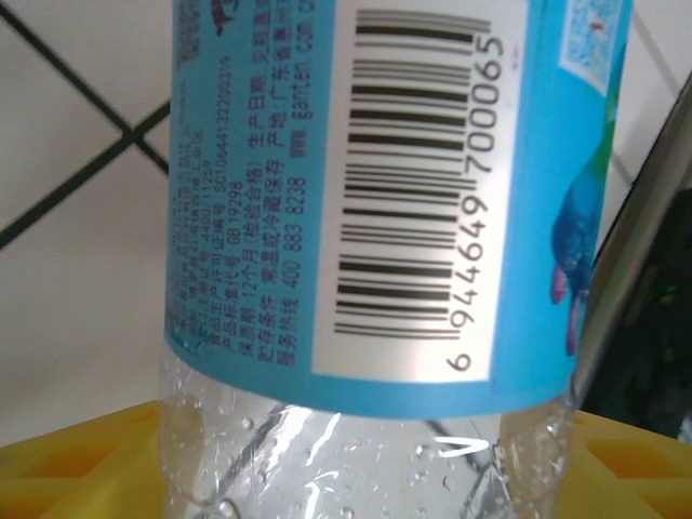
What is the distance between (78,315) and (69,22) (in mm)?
92

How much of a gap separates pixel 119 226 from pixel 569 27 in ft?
0.431

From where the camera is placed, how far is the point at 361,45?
1.68 inches

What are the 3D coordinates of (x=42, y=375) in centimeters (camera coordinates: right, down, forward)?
(-8.8, 3.3, 12.3)

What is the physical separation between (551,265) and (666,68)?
34.7cm

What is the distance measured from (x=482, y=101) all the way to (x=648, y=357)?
26.1 cm

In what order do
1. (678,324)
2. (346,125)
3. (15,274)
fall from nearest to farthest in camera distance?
(346,125) → (15,274) → (678,324)

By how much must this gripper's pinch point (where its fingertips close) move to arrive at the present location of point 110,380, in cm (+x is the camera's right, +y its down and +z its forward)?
(-7.3, 0.2, 3.7)

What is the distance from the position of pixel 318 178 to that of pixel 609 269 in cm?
25.5

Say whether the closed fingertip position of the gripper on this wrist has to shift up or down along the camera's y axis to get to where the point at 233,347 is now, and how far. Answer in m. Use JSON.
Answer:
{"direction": "up", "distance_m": 0.024}

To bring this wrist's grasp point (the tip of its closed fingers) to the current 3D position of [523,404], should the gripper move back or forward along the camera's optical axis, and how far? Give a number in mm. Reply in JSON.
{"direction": "back", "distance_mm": 38}

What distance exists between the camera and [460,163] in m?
0.046

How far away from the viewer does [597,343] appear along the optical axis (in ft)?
0.781

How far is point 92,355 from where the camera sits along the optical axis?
0.424 feet

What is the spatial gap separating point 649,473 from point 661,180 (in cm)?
28.2

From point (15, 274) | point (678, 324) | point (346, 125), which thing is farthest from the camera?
point (678, 324)

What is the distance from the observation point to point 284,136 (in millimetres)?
45

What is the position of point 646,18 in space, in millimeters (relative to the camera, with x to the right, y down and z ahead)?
(207, -167, 291)

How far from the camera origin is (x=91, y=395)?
0.420 ft

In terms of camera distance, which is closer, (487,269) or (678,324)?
(487,269)

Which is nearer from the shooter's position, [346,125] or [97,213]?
[346,125]

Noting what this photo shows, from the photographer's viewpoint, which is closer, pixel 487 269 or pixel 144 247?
pixel 487 269

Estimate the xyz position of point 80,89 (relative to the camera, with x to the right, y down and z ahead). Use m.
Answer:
(-0.083, -0.055, 0.134)

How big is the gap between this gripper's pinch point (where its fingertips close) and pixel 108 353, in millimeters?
83

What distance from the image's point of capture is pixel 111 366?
131 mm

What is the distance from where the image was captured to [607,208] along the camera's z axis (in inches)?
9.94

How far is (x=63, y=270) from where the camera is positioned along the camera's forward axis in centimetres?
12.8
